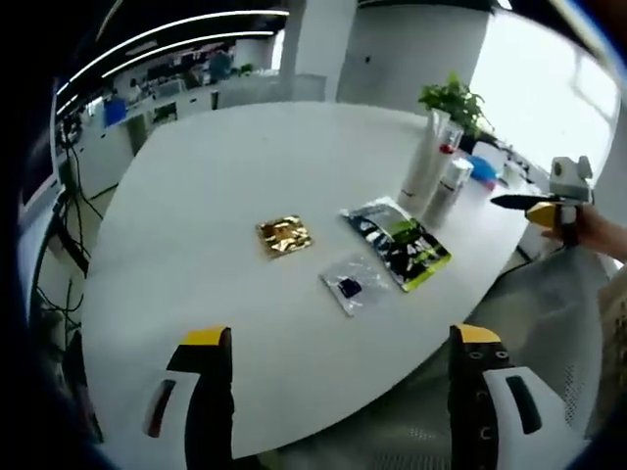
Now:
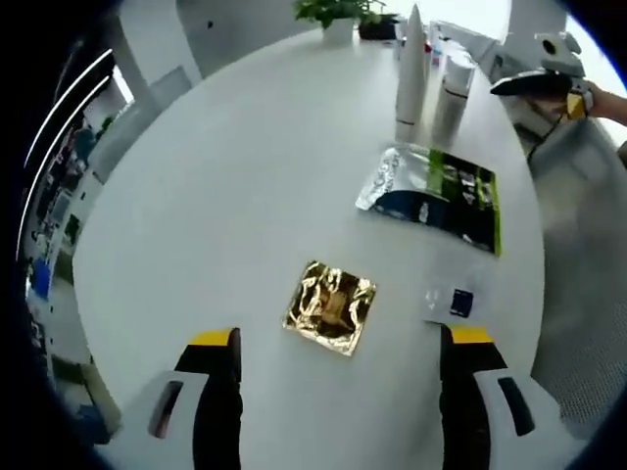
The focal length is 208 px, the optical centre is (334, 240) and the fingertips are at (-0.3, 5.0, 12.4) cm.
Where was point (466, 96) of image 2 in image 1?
[454, 190]
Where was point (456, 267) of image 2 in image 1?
[364, 270]
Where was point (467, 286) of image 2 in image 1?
[362, 283]
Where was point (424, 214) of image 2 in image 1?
[371, 237]
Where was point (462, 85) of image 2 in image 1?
[453, 180]
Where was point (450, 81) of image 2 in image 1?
[445, 175]
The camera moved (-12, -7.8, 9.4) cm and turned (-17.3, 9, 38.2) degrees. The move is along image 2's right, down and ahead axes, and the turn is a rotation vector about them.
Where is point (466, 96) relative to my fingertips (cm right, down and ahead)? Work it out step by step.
Same point in image 1: (454, 190)
Lens distortion: too large to triangulate
Depth ~ 15.5 cm
Right of the camera ~ 15.0 cm
Down from the camera ~ -16.3 cm
From the fingertips = (right, down, depth) - fingertips = (15.0, -16.3, 15.5) - (-0.3, 5.0, 12.4) = (15.3, -21.3, 3.1) cm
Would the fingertips close on that exact spot? no
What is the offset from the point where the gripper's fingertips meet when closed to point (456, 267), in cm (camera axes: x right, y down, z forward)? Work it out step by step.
Same point in image 1: (364, 270)
Lens distortion: too large to triangulate
Depth ~ 16.4 cm
Right of the camera ~ 11.0 cm
Down from the camera ~ 2.4 cm
From the fingertips = (right, down, depth) - fingertips = (11.0, 2.4, 16.4) - (-0.3, 5.0, 12.4) = (11.3, -2.6, 4.0) cm
Would the fingertips close on that exact spot? no
